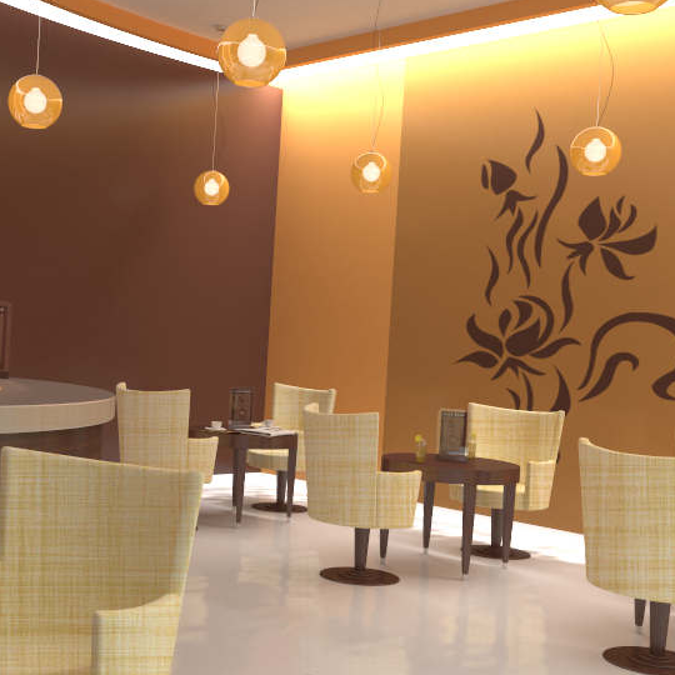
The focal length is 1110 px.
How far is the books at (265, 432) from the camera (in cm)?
830.1
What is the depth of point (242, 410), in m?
8.517
